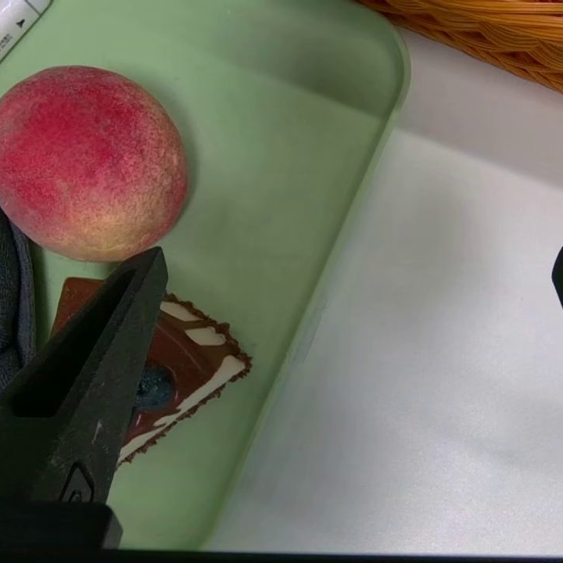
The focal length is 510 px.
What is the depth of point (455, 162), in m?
0.229
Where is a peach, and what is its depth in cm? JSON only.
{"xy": [82, 153], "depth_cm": 17.0}
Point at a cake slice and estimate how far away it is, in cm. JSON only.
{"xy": [197, 360], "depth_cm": 18.3}
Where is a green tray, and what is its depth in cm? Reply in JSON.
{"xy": [274, 75], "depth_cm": 23.8}
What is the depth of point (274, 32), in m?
0.240
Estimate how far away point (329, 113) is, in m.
0.234
